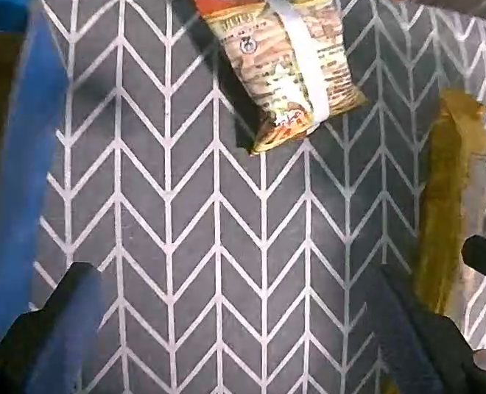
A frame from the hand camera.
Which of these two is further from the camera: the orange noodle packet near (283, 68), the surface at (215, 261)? The surface at (215, 261).
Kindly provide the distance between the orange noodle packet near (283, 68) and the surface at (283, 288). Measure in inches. Approx. 5.0 in.
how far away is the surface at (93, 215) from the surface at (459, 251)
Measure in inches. Approx. 8.7 in.
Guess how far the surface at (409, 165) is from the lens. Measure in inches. Approx. 11.3 in.
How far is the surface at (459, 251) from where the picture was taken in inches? Approx. 10.4 in.
